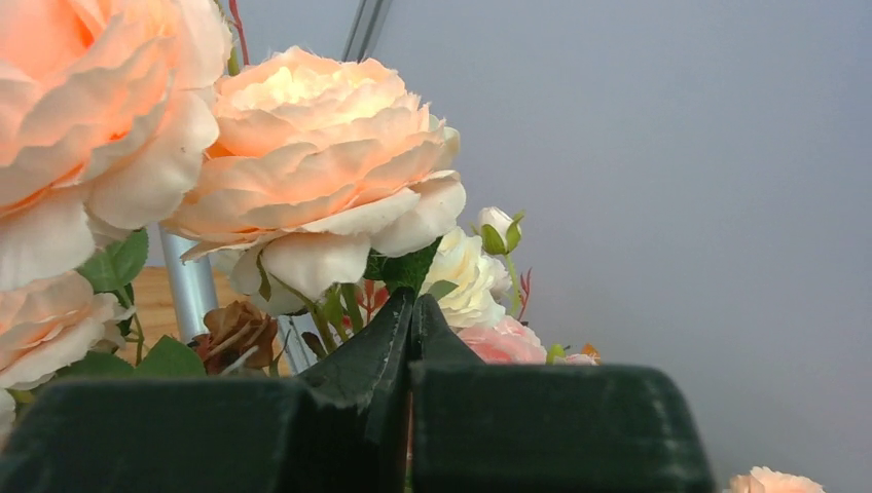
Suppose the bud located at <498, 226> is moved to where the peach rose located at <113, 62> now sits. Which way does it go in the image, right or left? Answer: Left
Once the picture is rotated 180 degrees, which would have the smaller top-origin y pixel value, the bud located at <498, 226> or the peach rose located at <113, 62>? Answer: The bud
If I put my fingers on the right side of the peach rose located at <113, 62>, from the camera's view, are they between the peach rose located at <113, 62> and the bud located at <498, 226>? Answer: Yes
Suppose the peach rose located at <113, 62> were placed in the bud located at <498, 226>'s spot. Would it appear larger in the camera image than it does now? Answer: No
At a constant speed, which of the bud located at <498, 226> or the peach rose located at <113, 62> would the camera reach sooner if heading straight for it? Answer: The peach rose
